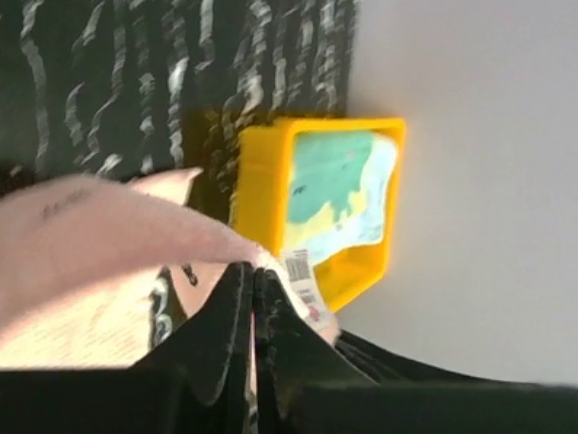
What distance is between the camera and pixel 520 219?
80.8 centimetres

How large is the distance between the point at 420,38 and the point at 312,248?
1.179 ft

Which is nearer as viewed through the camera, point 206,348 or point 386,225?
point 206,348

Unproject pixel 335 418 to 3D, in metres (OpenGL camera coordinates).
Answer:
(0.003, -0.012, -0.033)

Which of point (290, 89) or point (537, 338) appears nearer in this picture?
point (290, 89)

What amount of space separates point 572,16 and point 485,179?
0.777 feet

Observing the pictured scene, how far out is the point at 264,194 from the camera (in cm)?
56.1

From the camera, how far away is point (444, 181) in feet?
2.776

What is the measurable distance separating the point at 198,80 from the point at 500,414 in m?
0.489

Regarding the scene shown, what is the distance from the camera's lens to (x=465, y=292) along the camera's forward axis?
862 mm

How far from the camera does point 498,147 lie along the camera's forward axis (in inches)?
31.63

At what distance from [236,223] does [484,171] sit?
0.408 metres

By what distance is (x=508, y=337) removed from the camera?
2.766 ft

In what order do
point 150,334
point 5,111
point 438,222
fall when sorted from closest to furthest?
point 5,111, point 150,334, point 438,222

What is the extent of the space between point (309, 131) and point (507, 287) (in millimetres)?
415

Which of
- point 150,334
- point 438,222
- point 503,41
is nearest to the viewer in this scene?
point 150,334

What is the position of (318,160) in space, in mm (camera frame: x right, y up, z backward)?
(33, 64, -650)

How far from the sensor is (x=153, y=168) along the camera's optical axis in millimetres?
466

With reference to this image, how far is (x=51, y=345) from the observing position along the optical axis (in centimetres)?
38.9

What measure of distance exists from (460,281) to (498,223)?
104mm

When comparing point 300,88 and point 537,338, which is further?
point 537,338

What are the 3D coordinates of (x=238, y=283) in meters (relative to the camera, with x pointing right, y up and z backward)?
(-0.011, -0.014, -0.122)

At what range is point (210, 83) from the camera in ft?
1.680
